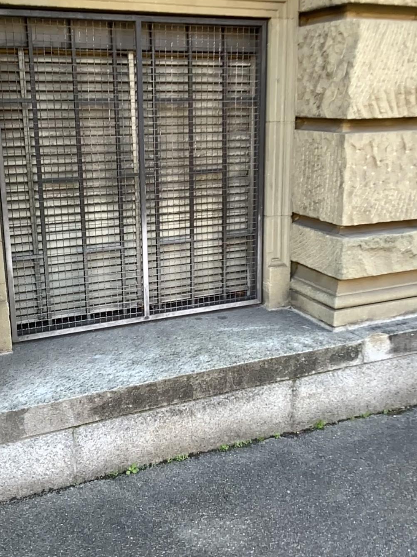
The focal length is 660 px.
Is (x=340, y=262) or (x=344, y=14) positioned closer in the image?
(x=344, y=14)

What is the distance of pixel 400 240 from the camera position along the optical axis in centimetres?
338

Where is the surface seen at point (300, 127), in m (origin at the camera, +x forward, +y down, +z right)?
(3.36, -0.77, 0.47)

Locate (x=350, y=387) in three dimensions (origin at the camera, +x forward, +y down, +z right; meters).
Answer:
(3.31, 0.54, 0.70)

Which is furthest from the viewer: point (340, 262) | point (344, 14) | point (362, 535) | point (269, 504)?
point (340, 262)

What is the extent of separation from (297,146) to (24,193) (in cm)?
139

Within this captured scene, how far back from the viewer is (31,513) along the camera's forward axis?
2.58 meters

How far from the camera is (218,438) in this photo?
302cm

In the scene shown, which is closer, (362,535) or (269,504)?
(362,535)

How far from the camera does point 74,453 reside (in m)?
2.76

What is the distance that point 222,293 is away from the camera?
3762 mm

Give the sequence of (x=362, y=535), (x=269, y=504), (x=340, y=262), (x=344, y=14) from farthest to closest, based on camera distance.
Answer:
(x=340, y=262) → (x=344, y=14) → (x=269, y=504) → (x=362, y=535)

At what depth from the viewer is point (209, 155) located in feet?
11.5

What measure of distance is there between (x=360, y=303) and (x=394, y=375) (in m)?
0.40

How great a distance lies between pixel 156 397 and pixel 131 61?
1.60m

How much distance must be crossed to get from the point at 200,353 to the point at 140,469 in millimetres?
574

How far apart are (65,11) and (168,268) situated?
4.56 feet

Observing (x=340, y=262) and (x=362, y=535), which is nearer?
(x=362, y=535)

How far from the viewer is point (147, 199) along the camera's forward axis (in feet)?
11.2

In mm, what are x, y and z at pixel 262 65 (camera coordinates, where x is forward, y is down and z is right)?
(3376, -1101, 280)

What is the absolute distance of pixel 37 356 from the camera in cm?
309

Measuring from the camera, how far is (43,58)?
2977 millimetres

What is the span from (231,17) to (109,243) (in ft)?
4.21
